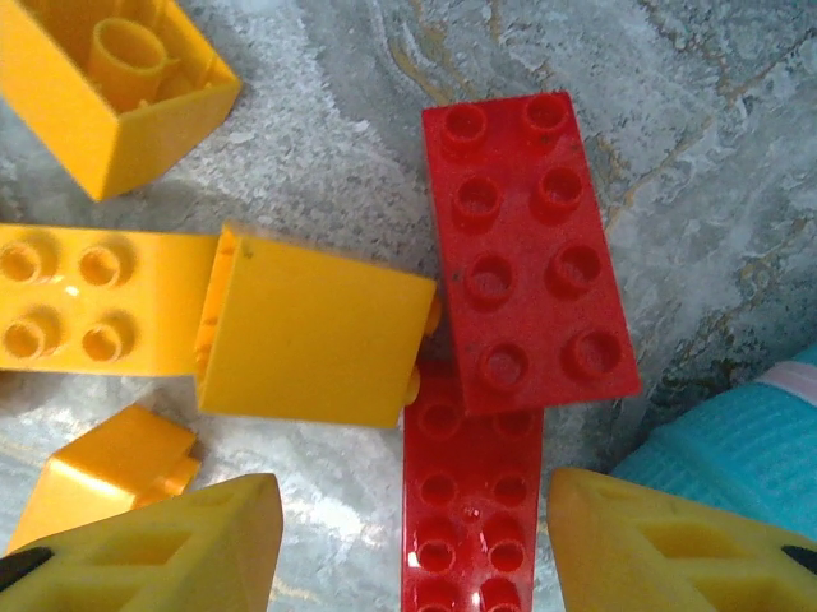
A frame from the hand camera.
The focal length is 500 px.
Query: If a tracker's offset is estimated x minus true x (rightward positive), and it put the estimate on the orange-yellow lego at [97, 300] when the truth was the red studded plastic brick at [469, 468], is the offset positive or negative?
Result: negative
Query: To slide the blue bin at [738, 455] toward the centre of the photo, which side of it should I push, right or left?
Result: right
Query: A puck slides from the red lego at [534, 302] horizontally toward the left border of the image. Will it go over the image's central vertical line?
Result: yes
Query: If the arm adds an item to the left end of the row formed by the orange-yellow lego at [97, 300] and the red studded plastic brick at [469, 468], which one does it go next to, the red studded plastic brick at [469, 468] or the orange-yellow lego at [97, 300]?
Result: the orange-yellow lego
